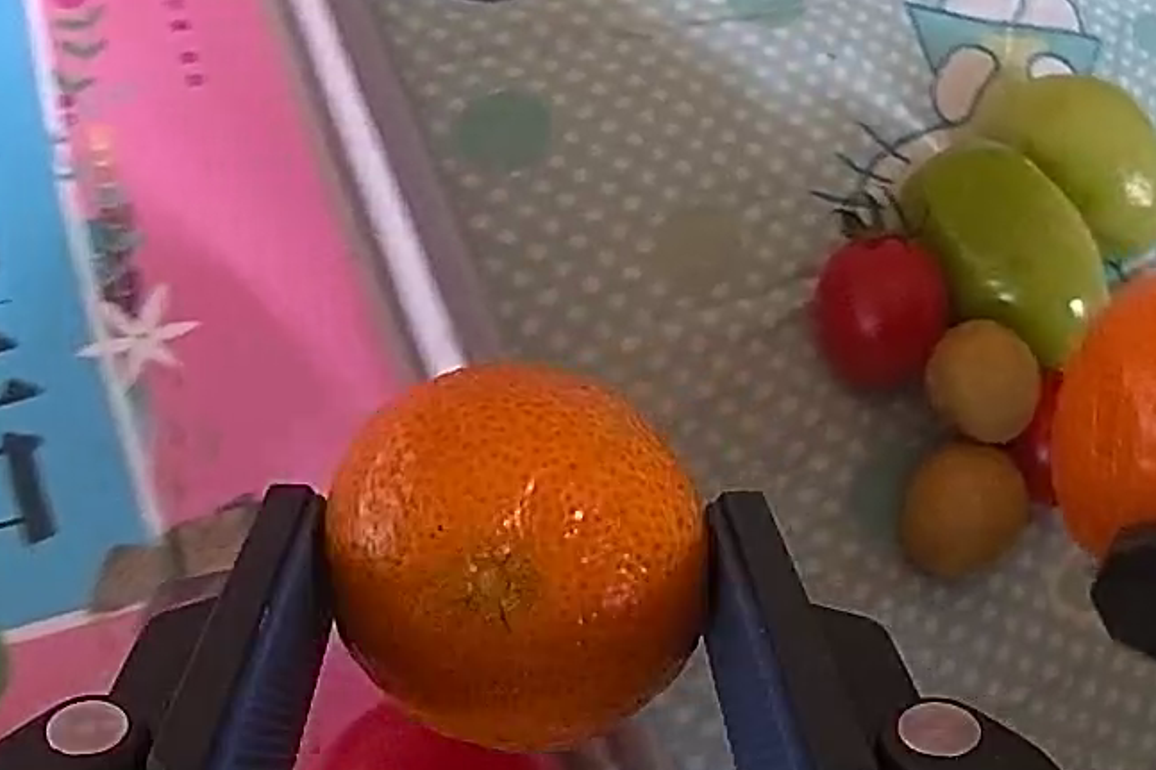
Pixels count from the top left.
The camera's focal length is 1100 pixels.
(1) How wide should I open the fingers to get around the tangerine-like orange at x=513, y=522? Answer in cm. Reply in plain English.
Solution: The estimated width of the tangerine-like orange at x=513, y=522 is 3.8 centimetres.
(2) So which is further, the red fruit at x=881, y=304 or the tangerine-like orange at x=513, y=522? Reply in plain English.
Solution: Checking the red fruit at x=881, y=304 against the tangerine-like orange at x=513, y=522, the farther from the camera turns out to be the red fruit.
